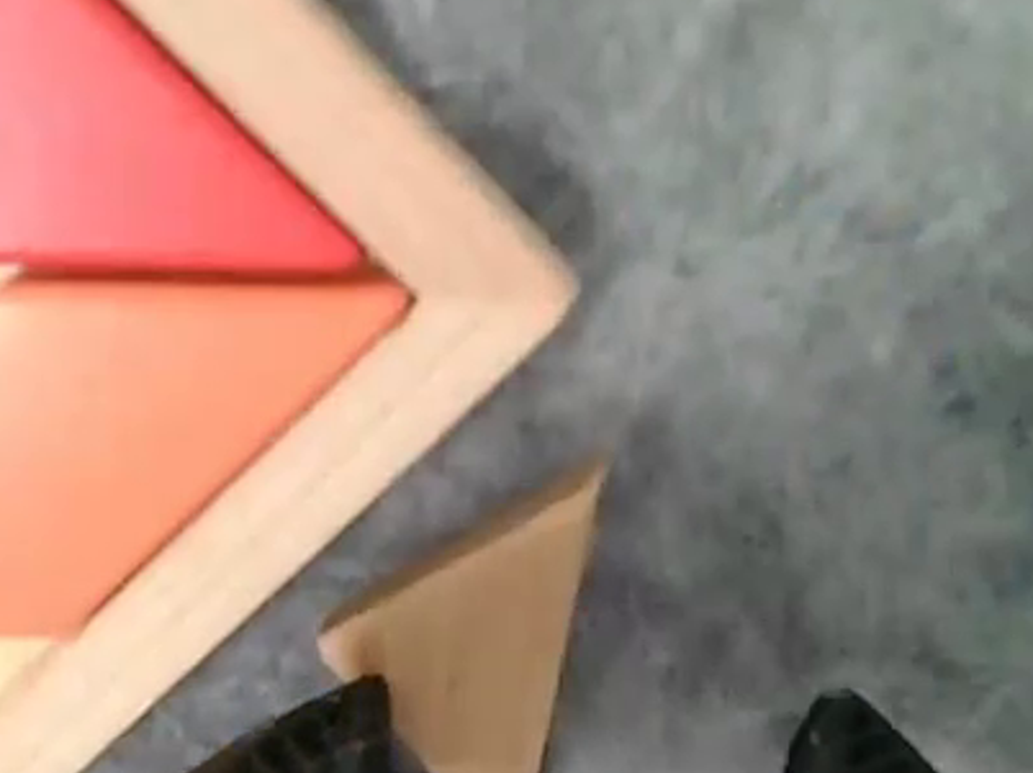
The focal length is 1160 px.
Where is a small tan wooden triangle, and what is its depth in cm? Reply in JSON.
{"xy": [466, 633], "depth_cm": 11.2}
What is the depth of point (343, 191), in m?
0.09
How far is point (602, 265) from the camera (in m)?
0.10
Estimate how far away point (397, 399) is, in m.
0.10
